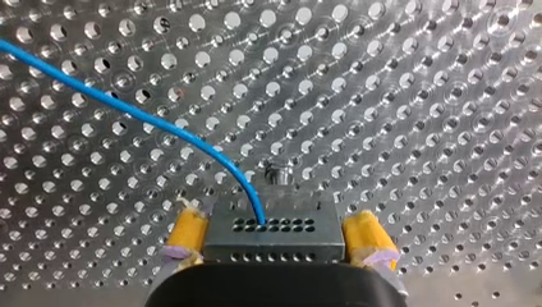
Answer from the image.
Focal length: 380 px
Operator: What depth does the camera see the spot at x=119, y=117 at? Use a full sentence.
Robot: The depth of the spot at x=119, y=117 is 9.6 in.
Operator: What's nearer the camera in this picture, the spot at x=104, y=237 or the spot at x=37, y=39? Use a full sentence.
Robot: In the depth comparison of the spot at x=104, y=237 and the spot at x=37, y=39, the closer one is the spot at x=37, y=39.
Operator: nearer the camera? the spot at x=30, y=284 or the spot at x=304, y=54
Use a full sentence.
Robot: Comparing the spot at x=30, y=284 and the spot at x=304, y=54, the smaller distance from the camera belongs to the spot at x=304, y=54.
Operator: I'd like the distance from the camera to the spot at x=494, y=251. Use a full sentence.
Robot: The camera is separated from the spot at x=494, y=251 by 11.3 in.
